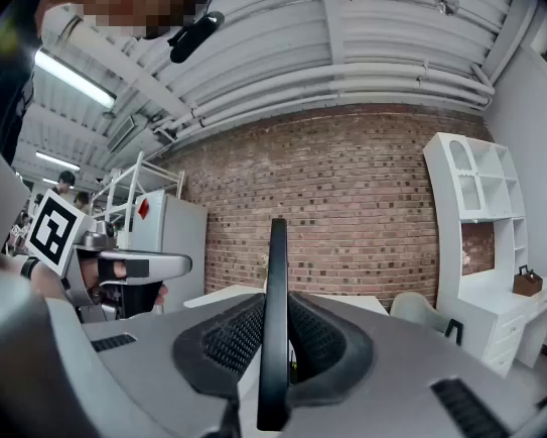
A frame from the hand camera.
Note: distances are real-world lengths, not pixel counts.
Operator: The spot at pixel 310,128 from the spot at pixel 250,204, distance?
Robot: About 3.3 feet, straight-line.
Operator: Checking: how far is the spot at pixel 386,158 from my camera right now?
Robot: Around 3.7 feet.
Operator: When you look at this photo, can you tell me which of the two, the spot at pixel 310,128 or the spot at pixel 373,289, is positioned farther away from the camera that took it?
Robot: the spot at pixel 310,128
